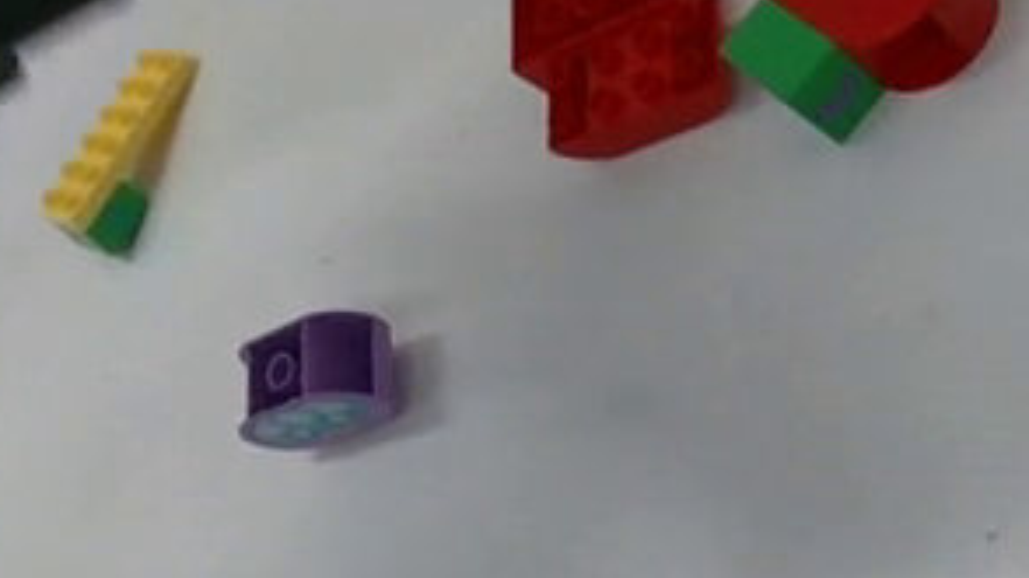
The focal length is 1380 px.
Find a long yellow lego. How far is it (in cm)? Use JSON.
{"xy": [124, 145], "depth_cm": 62.5}
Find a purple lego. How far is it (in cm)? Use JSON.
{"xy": [320, 373], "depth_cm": 46.9}
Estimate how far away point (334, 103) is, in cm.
55.7
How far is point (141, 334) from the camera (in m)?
0.625
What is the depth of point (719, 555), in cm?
39.1
